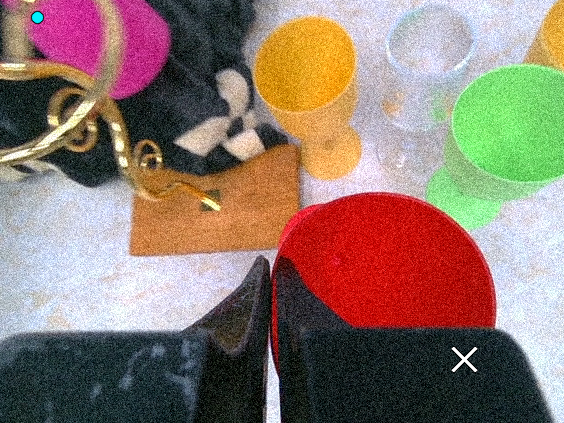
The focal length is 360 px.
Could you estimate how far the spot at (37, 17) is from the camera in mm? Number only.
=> 225
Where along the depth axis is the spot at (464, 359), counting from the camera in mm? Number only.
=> 32
